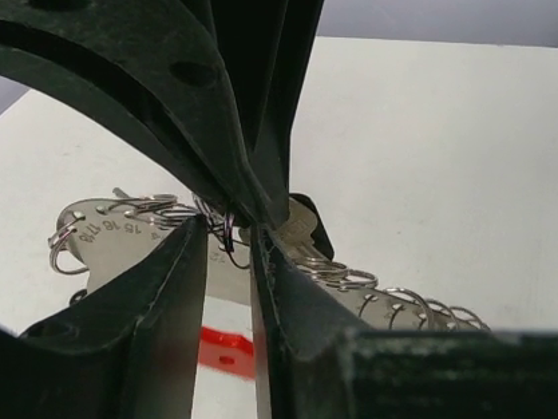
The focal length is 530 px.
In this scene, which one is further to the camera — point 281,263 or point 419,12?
point 419,12

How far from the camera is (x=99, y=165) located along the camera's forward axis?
0.564 metres

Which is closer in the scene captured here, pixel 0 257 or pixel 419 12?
pixel 0 257

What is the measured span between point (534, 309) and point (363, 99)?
0.275m

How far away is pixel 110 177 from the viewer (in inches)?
21.47

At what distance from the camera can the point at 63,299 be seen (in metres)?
0.444

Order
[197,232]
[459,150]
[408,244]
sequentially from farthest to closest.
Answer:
[459,150] > [408,244] > [197,232]

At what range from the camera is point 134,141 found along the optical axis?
0.409ft

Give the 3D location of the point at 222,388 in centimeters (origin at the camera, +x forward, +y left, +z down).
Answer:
(36.5, 3.9, 12.1)

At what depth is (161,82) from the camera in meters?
0.098

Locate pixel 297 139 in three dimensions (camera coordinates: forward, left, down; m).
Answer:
(0.529, -0.018, -0.070)

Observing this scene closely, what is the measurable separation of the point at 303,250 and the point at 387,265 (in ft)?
0.833

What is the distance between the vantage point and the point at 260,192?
0.138 m

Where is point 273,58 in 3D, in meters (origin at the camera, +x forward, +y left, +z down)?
(0.122, 0.001, -0.036)

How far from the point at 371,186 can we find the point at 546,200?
0.136 meters

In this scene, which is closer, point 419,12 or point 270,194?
point 270,194

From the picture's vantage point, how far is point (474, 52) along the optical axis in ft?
1.876

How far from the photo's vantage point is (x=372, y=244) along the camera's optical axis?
0.424 meters

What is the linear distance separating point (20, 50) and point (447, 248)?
1.216ft

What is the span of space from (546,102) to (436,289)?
0.236 metres

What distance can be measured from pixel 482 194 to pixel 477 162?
39 millimetres

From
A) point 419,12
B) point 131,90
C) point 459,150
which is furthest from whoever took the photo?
point 419,12

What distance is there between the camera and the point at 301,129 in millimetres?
539
